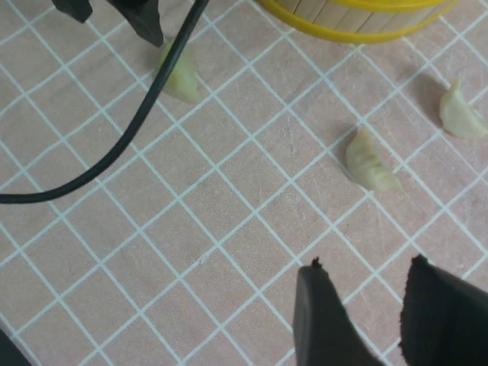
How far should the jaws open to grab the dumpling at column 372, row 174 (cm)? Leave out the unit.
2.6
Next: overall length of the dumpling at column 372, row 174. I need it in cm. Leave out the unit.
4.8
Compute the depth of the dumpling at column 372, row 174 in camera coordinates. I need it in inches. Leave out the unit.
14.9
